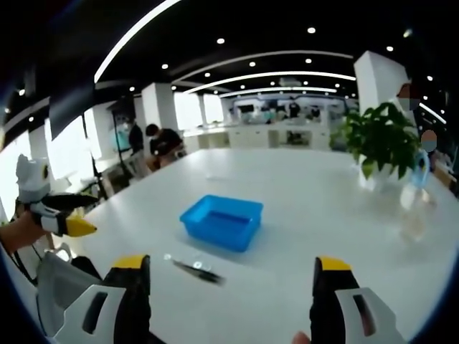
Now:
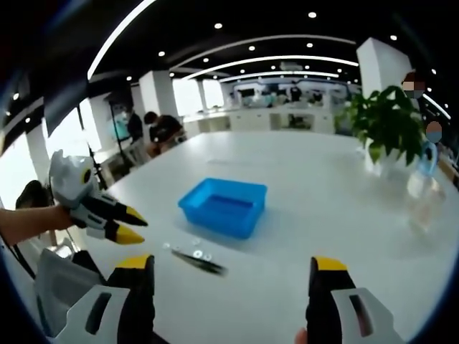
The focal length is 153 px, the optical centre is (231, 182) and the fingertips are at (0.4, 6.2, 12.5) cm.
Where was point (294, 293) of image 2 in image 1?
[289, 301]
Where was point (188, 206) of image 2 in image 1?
[190, 221]
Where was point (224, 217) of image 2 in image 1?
[222, 232]
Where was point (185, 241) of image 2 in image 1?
[186, 253]
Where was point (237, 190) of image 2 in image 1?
[235, 207]
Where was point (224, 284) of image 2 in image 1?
[222, 293]
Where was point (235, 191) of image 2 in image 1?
[233, 208]
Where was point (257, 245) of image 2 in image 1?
[253, 258]
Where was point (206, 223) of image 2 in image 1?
[206, 237]
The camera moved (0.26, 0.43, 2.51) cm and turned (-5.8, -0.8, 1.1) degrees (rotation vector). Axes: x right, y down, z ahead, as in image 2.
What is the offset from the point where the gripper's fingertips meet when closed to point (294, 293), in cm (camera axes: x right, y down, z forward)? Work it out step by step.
Same point in image 1: (289, 301)
Lens distortion: too large to triangulate
Depth: about 17.0 cm
Right of the camera: about 9.4 cm
Down from the camera: about 16.6 cm
Offset = (right, down, depth) - fingertips = (9.4, 16.6, 17.0) - (0.4, 6.2, 12.5) = (9.0, 10.4, 4.5) cm
If I closed now, would that point be between the fingertips? no
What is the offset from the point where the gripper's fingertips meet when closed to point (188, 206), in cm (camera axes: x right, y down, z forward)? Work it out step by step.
Same point in image 1: (190, 221)
Lens distortion: small
With the camera's turn undone = (190, 221) rotated by (5.8, 0.8, -1.1) degrees = (194, 205)
Disparity in x = 194 - 188 = 6 px, too small to triangulate
Depth: about 30.9 cm
Right of the camera: about -8.9 cm
Down from the camera: about 5.0 cm
Offset = (right, down, depth) - fingertips = (-8.9, 5.0, 30.9) - (0.4, 6.2, 12.5) = (-9.3, -1.2, 18.4) cm
If I closed now, would that point be between the fingertips? no
